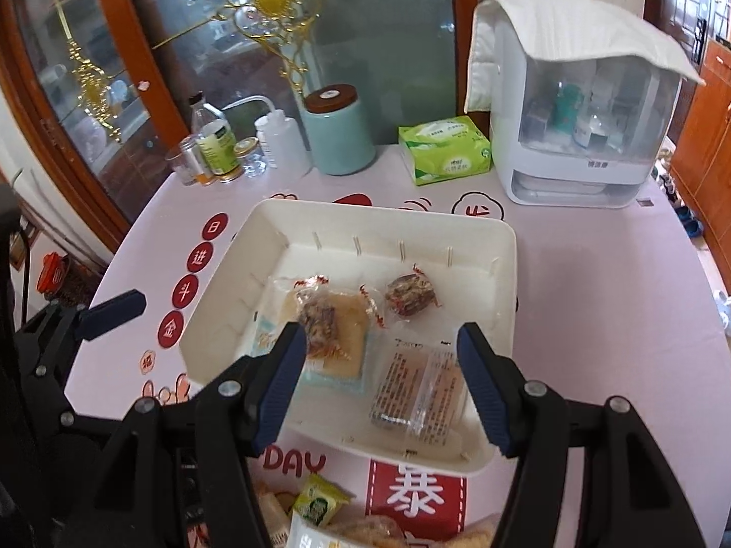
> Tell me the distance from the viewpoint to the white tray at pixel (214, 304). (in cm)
roughly 31.2cm
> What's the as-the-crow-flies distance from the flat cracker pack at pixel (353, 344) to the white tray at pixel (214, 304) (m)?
roughly 0.166m
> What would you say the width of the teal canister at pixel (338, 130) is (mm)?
roughly 100mm
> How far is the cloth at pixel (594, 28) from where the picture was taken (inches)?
roughly 8.1in
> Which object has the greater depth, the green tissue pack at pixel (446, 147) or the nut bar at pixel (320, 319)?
the green tissue pack
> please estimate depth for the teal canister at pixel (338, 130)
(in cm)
roughly 45.5cm
